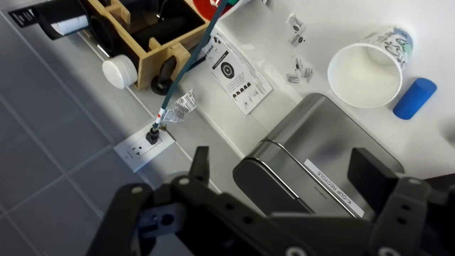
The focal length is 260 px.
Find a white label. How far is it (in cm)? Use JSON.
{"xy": [332, 187], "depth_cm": 41.2}
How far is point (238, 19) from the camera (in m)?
0.56
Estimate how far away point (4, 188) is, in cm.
45.4
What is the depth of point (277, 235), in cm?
7.5
